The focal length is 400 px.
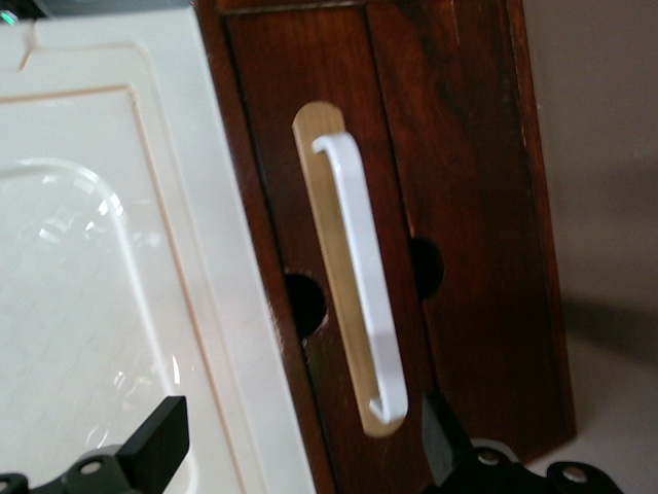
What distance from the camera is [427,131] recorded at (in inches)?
9.27

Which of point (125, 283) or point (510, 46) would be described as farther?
point (510, 46)

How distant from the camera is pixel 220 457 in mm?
226

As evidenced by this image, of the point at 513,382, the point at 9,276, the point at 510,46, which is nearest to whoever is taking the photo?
the point at 9,276

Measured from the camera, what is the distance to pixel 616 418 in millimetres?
262

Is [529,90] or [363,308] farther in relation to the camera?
[529,90]

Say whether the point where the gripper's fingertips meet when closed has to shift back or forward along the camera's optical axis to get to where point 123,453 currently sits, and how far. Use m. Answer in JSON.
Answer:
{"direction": "back", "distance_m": 0.053}

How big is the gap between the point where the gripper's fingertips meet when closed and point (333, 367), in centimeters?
7.7

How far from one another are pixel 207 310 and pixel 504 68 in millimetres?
228

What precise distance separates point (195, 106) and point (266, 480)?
214 mm

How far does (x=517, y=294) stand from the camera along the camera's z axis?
10.54 inches

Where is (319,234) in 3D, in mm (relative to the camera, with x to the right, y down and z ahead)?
(-7, -10, 224)

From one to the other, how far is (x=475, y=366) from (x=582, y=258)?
3.84 inches

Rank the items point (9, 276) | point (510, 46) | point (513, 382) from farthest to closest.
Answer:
1. point (513, 382)
2. point (510, 46)
3. point (9, 276)

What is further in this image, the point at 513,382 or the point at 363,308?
the point at 513,382

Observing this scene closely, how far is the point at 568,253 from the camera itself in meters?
0.263

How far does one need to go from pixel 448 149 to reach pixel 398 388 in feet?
0.472

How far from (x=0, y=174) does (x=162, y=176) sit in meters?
0.070

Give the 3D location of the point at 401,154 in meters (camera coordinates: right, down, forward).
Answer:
(0.041, -0.057, 0.233)

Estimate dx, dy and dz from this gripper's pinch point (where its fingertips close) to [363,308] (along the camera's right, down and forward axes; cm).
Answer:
(2.9, -2.3, 4.9)

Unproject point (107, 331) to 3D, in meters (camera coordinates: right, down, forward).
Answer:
(-0.115, 0.041, 0.203)

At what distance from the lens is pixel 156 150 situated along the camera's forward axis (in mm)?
199

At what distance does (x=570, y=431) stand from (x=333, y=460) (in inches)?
7.28

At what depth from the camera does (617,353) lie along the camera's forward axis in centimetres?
24.8

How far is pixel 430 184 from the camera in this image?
0.787ft

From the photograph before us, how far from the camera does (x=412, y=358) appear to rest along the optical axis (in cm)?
25.1

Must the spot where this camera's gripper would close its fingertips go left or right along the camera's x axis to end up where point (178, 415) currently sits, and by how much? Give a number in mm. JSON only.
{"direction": "left", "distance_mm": 41}
